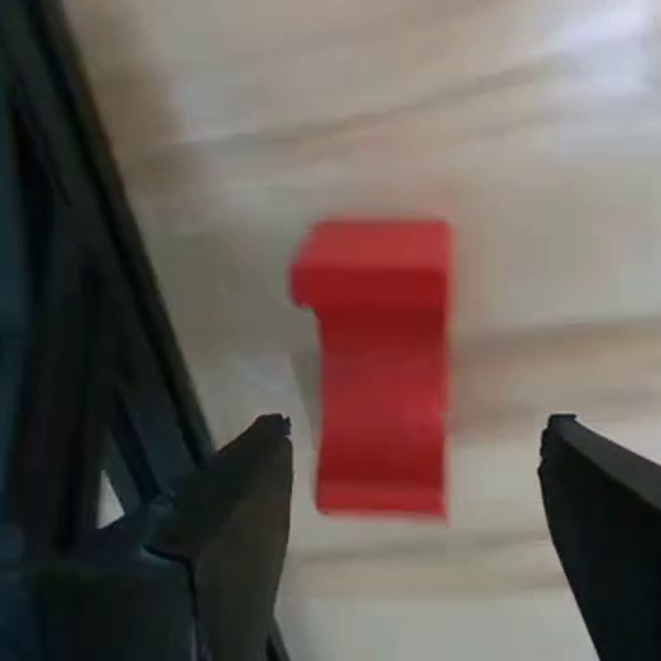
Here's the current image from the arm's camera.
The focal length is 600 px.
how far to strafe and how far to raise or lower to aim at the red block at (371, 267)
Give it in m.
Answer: left: 0.009 meters, up: 0.030 meters
